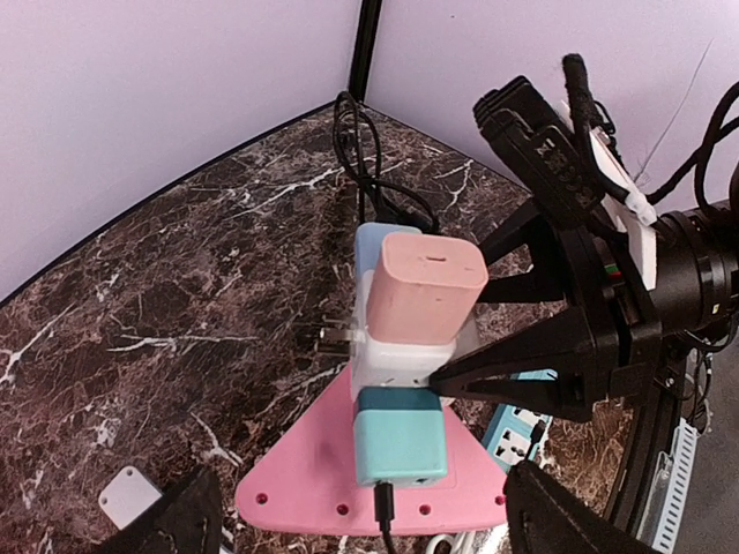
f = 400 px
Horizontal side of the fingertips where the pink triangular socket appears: left
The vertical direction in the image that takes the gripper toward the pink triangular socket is down.
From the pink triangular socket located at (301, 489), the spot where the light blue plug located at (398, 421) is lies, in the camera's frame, 1.8 inches to the right, 1.5 inches up and 0.0 inches forward.
